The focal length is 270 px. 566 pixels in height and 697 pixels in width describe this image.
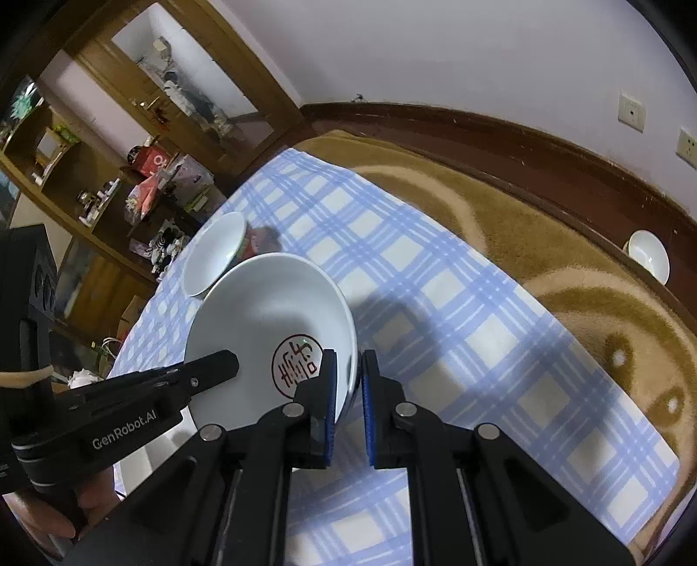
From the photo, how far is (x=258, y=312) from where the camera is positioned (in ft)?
0.560

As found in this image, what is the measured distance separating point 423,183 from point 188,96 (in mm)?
4609

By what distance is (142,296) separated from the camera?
126.8cm

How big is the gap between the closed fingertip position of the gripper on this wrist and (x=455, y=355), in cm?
7.8

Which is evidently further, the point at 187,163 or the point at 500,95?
the point at 187,163

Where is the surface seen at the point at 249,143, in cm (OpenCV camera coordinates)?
(-81.0, -120.2, 188.3)

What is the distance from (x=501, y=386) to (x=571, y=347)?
5.5cm

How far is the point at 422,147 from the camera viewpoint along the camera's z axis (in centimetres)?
97.0

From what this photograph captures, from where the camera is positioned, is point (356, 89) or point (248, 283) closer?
point (248, 283)

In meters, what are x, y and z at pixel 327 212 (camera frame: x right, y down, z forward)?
(-0.022, -0.085, 0.291)

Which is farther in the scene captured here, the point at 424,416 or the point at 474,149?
the point at 474,149

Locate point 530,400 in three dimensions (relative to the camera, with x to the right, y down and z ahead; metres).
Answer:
(0.114, 0.070, 0.129)

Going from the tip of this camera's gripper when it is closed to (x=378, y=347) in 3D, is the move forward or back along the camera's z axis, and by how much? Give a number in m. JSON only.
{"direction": "forward", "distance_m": 0.059}

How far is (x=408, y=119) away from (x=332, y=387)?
53.37 inches

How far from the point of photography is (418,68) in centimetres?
76.5

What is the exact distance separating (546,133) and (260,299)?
0.970 metres

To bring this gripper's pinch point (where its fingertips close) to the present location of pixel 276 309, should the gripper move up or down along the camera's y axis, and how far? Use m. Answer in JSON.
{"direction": "up", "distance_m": 0.023}

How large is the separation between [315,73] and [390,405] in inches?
71.23

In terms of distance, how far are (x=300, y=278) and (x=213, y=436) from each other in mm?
103

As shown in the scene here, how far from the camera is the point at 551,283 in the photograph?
15.1 cm

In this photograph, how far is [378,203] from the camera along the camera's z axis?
267 millimetres

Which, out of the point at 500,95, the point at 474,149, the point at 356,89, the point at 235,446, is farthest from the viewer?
the point at 356,89

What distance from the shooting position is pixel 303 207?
0.315m

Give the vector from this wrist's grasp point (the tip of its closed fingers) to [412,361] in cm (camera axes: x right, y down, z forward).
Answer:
(4.2, 1.3, 4.3)

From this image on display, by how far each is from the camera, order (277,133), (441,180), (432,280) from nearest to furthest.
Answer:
(432,280) → (441,180) → (277,133)

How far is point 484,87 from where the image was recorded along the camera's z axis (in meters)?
0.639

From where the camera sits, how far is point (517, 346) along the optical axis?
149mm
